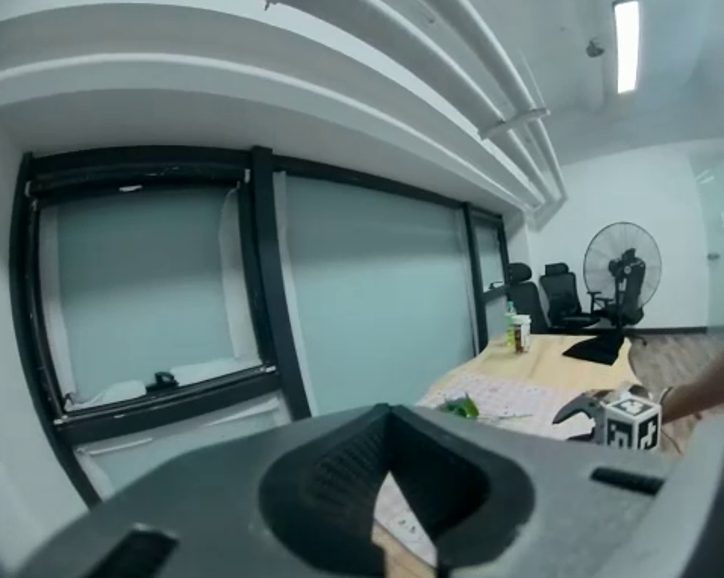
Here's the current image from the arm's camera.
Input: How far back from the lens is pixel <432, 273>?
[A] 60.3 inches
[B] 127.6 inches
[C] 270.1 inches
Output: A
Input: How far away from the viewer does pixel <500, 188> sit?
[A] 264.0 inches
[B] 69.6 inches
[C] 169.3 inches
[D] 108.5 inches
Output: B
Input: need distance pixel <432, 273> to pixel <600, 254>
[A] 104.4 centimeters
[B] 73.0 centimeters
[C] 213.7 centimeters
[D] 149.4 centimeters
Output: D
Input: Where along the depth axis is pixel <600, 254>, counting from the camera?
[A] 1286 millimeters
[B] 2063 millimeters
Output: A
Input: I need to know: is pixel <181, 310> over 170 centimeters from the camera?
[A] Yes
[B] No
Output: B
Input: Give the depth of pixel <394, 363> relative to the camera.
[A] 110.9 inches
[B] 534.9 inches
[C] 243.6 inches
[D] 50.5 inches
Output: D
